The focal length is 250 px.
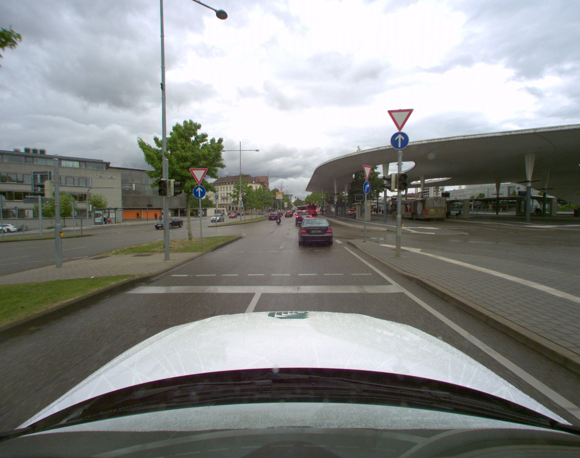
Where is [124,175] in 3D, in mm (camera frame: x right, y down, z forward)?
(-44617, -14141, 64667)

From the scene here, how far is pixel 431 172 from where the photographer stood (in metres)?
38.8

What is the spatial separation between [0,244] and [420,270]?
2506cm

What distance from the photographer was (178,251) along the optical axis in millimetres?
10694

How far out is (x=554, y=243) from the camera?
11184 millimetres

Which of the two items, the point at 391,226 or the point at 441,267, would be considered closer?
the point at 441,267

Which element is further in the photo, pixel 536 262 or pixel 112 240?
pixel 112 240

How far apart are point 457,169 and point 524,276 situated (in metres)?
37.5

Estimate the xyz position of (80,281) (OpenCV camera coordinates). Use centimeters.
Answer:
(-497, 123, 579)

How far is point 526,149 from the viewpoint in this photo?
23471 millimetres

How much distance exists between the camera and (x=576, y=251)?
354 inches

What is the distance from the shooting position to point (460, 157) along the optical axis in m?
27.1

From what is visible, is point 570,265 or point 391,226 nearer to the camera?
point 570,265

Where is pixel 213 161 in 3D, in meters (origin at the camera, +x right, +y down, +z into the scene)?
(-4.24, -3.65, 13.33)

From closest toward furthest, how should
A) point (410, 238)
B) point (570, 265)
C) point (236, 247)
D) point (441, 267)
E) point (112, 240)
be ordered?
1. point (441, 267)
2. point (570, 265)
3. point (236, 247)
4. point (410, 238)
5. point (112, 240)

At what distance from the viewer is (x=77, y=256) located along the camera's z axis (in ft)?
34.0

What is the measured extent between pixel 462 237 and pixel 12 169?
222 ft

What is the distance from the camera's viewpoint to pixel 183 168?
42.6 feet

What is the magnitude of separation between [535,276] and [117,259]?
12.2 m

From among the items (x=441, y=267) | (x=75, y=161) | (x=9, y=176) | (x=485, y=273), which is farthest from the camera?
(x=75, y=161)

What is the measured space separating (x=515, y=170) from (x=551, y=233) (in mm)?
28922

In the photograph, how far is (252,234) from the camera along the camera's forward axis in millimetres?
19134

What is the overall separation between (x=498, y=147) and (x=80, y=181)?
73.0 meters
